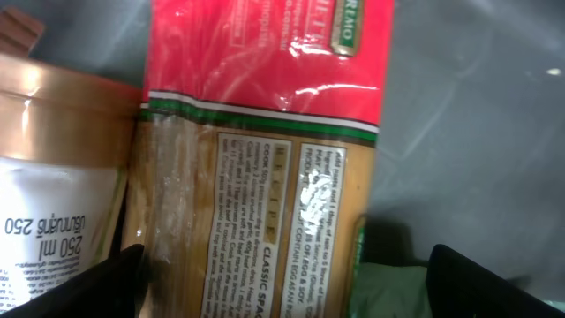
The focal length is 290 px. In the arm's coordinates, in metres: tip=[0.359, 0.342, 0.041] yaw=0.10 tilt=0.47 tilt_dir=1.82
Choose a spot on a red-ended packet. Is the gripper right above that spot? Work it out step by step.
Red-ended packet: at (252, 164)
Spot straight below the gripper: (281, 260)
Gap right in the picture ≈ -0.006 m
Gap up in the picture ≈ 0.032 m
Picture right, in the arm's axes = (cos(yaw), sin(yaw)) = (cos(0.10), sin(0.10)) = (0.995, 0.100)
Picture up, in the arm's axes = (-sin(yaw), cos(yaw)) = (-0.100, 0.995)
Move = gap right · picture right + gap up · picture up = -0.006 · (0.995, 0.100) + 0.032 · (-0.100, 0.995) = (-0.009, 0.031) m
Target = tip + move = (0.359, 0.342) + (-0.009, 0.031) = (0.350, 0.373) m
Distance to move = √((-0.009)² + 0.031²) = 0.032 m
Lined up (within 0.02 m)? 0.032 ≥ 0.02, so no
